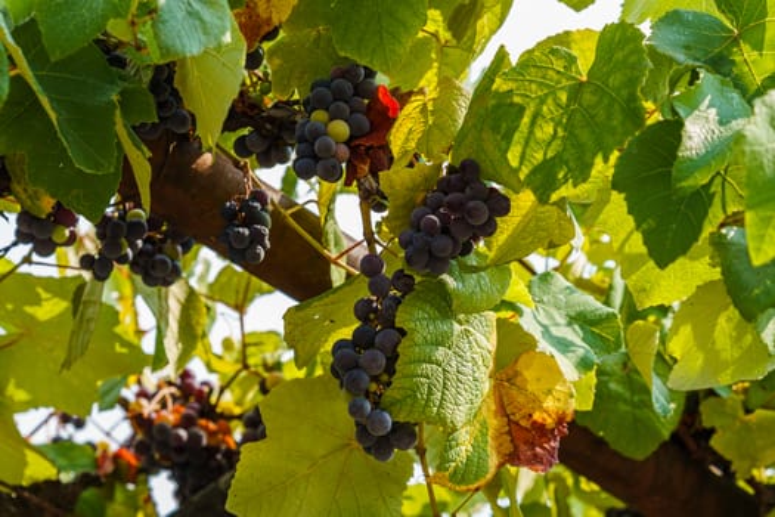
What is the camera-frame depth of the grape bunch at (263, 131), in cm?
112.9
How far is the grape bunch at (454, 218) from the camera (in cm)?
89.3
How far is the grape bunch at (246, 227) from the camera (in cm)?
111.5
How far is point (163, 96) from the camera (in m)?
1.072
